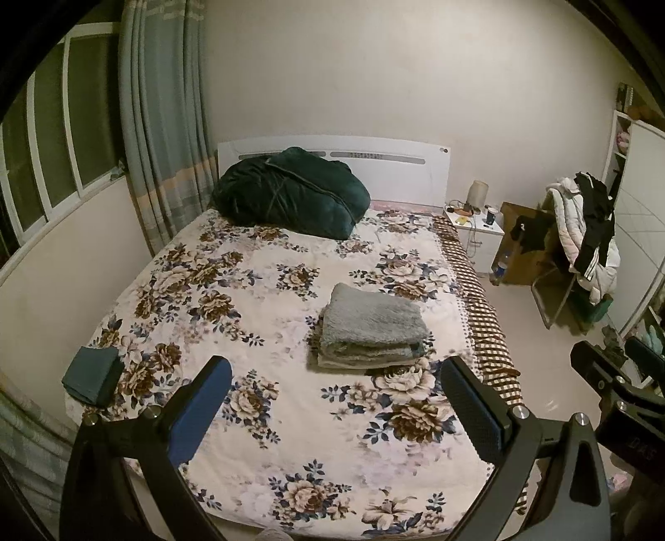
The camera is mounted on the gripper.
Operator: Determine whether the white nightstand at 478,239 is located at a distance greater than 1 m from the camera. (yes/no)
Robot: yes
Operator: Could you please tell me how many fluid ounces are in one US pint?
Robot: 16 US fluid ounces
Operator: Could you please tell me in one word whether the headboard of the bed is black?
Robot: White
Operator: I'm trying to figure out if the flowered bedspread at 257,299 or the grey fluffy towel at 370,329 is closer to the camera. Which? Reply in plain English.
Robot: The closer one is the grey fluffy towel.
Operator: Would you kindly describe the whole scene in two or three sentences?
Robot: This is a bedroom with a large bed covered in a floral spread, with a bundled dark green cover near the headboard and a folded grey fluffy item near the middle. A window with a long curtain is on the left, while a small bedside cabinet, a cardboard box and a chair piled with clothes are on the right. Dark gripper jaws reach into the view from the bottom corners.
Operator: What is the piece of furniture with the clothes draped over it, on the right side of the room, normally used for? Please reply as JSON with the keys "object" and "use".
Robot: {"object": "chair", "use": "sitting"}
